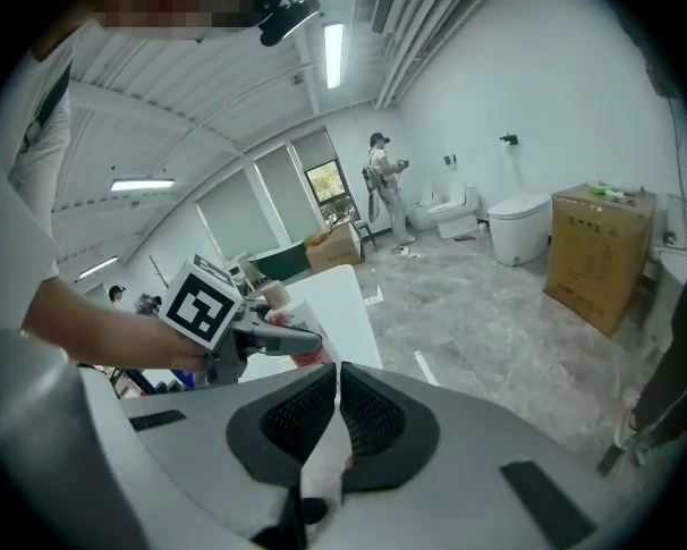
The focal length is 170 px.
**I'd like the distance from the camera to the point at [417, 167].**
Roughly 319.8 centimetres.

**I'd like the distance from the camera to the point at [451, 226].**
Roughly 220.1 centimetres.

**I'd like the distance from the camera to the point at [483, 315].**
Roughly 94.2 centimetres.

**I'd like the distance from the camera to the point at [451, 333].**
Roughly 94.1 centimetres.

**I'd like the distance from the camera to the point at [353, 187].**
Roughly 344.5 centimetres.

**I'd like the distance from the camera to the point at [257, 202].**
Roughly 342.4 centimetres.

